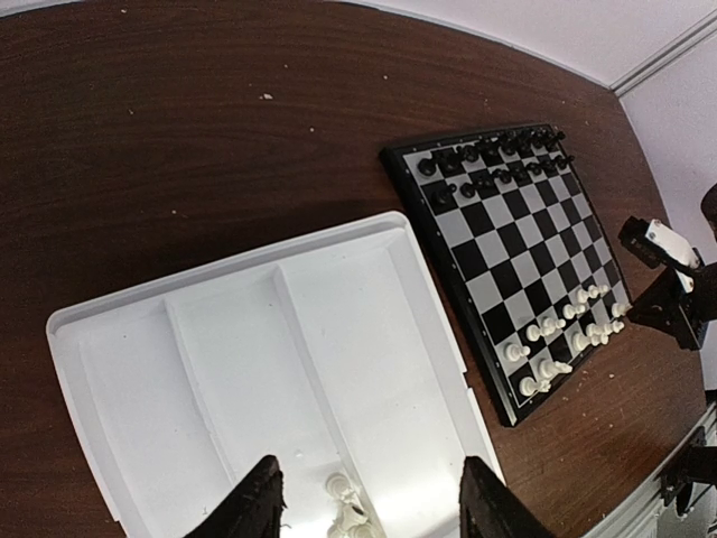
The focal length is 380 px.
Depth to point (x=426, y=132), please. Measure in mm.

375 millimetres

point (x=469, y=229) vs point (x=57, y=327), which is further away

point (x=469, y=229)

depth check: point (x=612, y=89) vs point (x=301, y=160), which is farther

point (x=612, y=89)

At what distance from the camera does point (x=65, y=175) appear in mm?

231 millimetres

